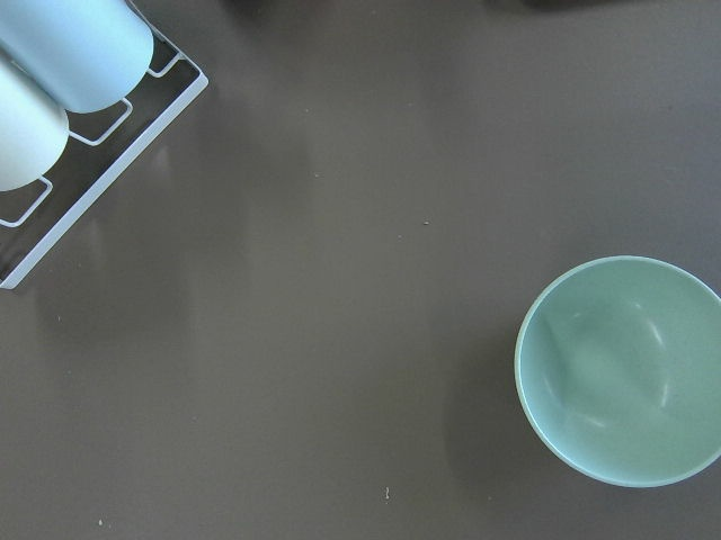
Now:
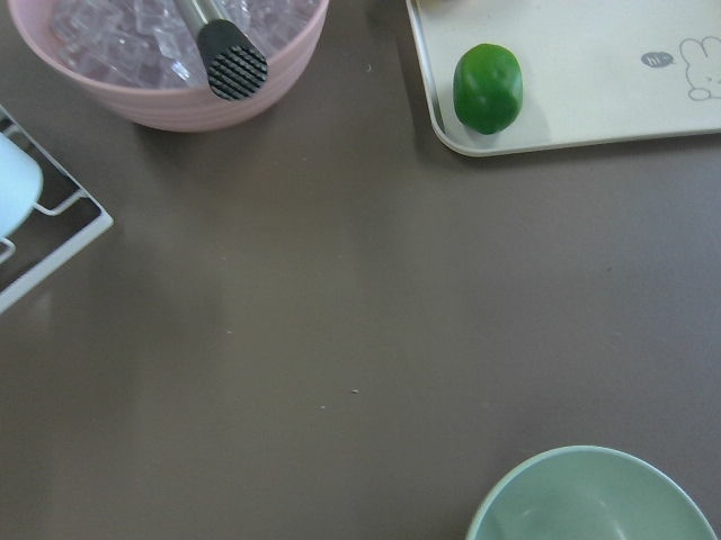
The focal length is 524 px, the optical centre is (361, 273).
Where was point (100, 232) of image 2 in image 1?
[200, 91]
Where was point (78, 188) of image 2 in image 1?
[177, 51]
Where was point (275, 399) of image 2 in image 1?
[358, 230]
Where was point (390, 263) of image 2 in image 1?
[457, 109]
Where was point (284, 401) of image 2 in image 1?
[366, 231]
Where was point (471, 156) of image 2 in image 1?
[536, 0]
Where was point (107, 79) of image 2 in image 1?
out of view
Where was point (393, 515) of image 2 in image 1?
[459, 320]
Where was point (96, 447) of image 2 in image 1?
[218, 268]
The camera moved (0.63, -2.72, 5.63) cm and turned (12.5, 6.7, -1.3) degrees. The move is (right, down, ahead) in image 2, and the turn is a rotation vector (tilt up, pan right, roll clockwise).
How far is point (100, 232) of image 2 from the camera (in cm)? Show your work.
Match in image 1: (200, 91)
Lens distortion: small
Without the rotation = (200, 91) rotated by (-12.5, -6.7, 1.3) degrees = (143, 203)
Disparity in x = 143 - 100 = 43 px
Pixels from centre = 143 - 361 = -218 px
Depth = (focal length * move right - pixels from centre * move ahead) / disparity = (524 * 0.63 - (-218) * 5.63) / 43 = (330.12 - (-1227.34)) / 43 = 1557.46 / 43 = 36.2 cm
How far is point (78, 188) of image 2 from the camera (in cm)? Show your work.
Match in image 1: (177, 51)
Lens distortion: small
Without the rotation = (177, 51) rotated by (-12.5, -6.7, 1.3) degrees = (124, 165)
Disparity in x = 124 - 78 = 46 px
Pixels from centre = 124 - 361 = -237 px
Depth = (focal length * move right - pixels from centre * move ahead) / disparity = (524 * 0.63 - (-237) * 5.63) / 46 = (330.12 - (-1334.31)) / 46 = 1664.43 / 46 = 36.2 cm
